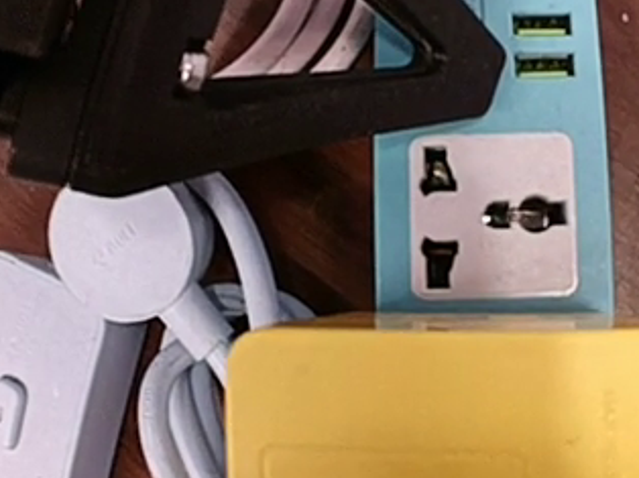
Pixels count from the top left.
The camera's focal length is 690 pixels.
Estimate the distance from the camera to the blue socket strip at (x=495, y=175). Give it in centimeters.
I'd estimate 13.7 centimetres.
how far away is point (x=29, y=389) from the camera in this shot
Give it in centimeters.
It's about 16.2 centimetres away.
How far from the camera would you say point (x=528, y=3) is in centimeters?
Looks like 13.8 centimetres.
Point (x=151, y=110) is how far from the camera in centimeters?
Approximately 9.2 centimetres.
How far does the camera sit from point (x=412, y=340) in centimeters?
Approximately 7.6 centimetres.
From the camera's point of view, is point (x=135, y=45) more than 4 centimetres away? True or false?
true
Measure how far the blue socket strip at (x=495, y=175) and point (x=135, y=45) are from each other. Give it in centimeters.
Looks like 8.0 centimetres.
